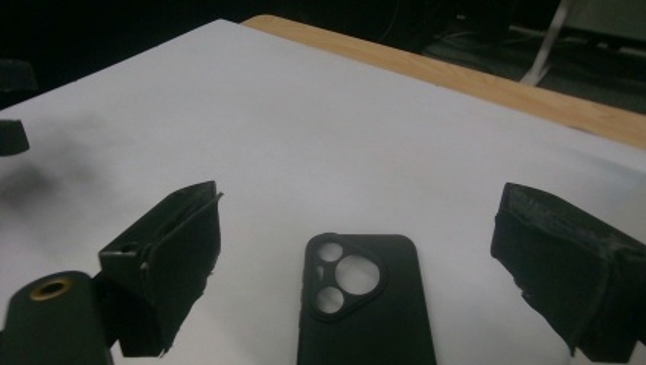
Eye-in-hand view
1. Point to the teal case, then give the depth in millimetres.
not in the image
2. Where in the image do you see the black phone case, and how far from the camera (in millimetres)?
(363, 304), 201 mm
3. Give me the depth of the spot at pixel (209, 53).
481 mm
